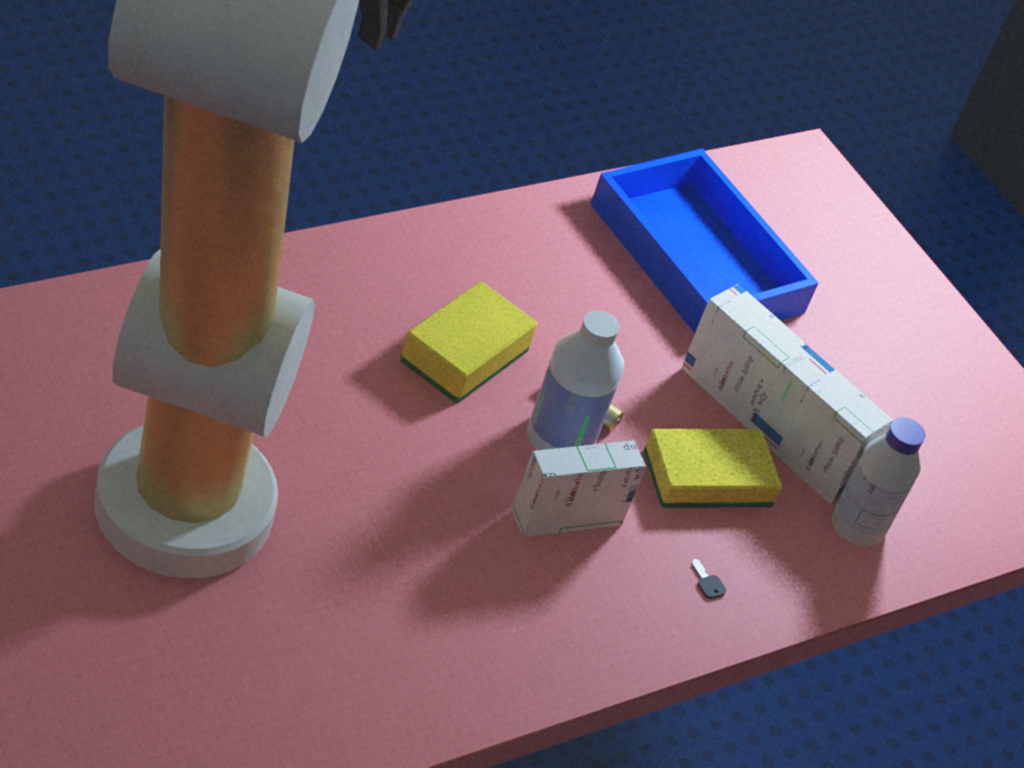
Q: distance between the box at column 578, row 488 and the sponge at column 468, row 342 in meters?
=> about 0.19 metres
Determine the distance from the surface at column 620, row 186 to the surface at column 98, row 285. Measure in meters.
=> about 0.51 metres
Depth to the box at column 578, row 488, please. Measure in meters.
=> about 1.73 metres
How much distance separates the camera from the sponge at column 468, row 342 in meters?
=> about 1.84 metres
Camera-to-surface at column 660, row 405 range in meters?
=> about 1.90 metres
I want to know how far the surface at column 651, row 173 is from the camera. Measure in meters.
=> about 2.07 metres
